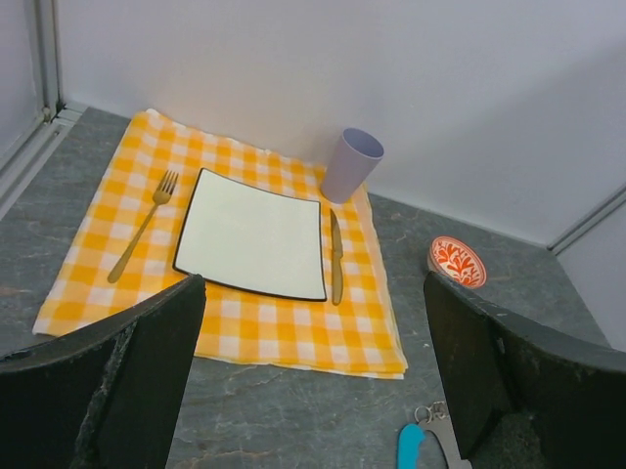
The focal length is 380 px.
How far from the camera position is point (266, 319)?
0.509 meters

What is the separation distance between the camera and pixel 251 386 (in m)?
0.449

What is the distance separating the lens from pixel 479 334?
10.0cm

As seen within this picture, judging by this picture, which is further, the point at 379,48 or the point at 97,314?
the point at 379,48

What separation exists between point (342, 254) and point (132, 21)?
500 millimetres

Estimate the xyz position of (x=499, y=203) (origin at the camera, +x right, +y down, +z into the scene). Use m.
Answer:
(0.432, -0.077, 0.911)

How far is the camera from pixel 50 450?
0.067 metres

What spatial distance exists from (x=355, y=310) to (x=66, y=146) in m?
0.508

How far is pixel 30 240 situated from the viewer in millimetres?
458

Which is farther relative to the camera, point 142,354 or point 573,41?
point 573,41

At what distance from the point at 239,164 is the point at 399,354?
0.429m

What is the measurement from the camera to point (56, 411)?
0.065 metres

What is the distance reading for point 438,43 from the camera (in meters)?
0.639

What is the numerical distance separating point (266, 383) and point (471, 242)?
59.4cm

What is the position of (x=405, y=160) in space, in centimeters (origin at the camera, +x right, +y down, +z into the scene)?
(18.4, -15.9, 81.0)

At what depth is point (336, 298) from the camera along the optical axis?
1.913 ft

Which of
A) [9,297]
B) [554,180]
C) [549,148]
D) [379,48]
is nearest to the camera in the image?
[9,297]

